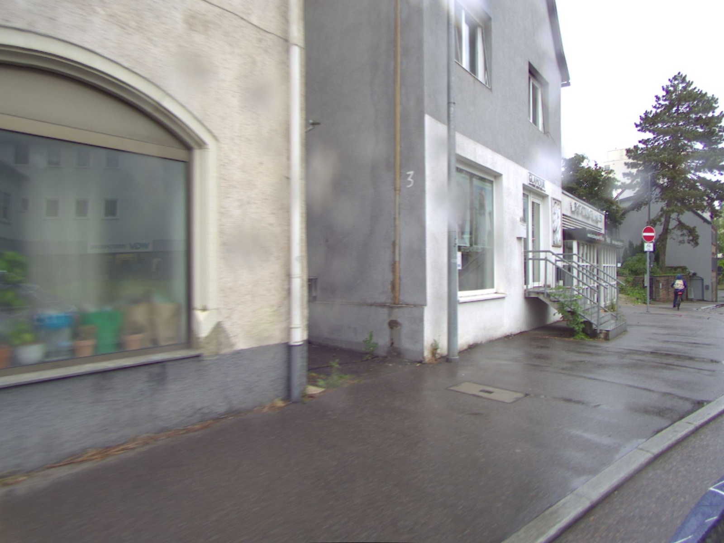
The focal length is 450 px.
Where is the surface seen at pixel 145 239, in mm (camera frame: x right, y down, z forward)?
(-1869, -268, 3875)

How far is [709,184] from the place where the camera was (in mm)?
34897

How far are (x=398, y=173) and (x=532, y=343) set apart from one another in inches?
162

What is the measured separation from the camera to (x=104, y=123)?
3.58 m

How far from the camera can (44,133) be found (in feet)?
10.7

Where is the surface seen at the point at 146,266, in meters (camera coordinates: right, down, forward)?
(-2.05, -0.05, 4.29)

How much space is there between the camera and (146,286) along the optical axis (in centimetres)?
427

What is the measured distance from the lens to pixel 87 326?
354cm

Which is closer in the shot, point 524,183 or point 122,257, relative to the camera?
point 122,257

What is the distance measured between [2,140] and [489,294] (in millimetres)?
7714

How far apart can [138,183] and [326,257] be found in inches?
164

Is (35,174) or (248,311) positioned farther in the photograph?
(248,311)

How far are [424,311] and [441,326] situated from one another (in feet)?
1.78

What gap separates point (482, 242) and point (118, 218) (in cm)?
670

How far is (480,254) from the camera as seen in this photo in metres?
8.77

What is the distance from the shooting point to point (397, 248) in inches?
274

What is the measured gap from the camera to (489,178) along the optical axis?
9360 millimetres

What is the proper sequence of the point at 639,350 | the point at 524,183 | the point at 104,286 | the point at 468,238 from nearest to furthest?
the point at 104,286 < the point at 639,350 < the point at 468,238 < the point at 524,183

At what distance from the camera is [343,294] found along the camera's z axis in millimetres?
7571

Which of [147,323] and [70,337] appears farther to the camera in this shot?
[147,323]

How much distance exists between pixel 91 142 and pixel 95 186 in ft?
1.71

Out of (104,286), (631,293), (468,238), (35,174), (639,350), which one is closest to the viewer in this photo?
(35,174)

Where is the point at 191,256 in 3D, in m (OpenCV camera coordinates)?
(-1.57, -0.13, 4.13)
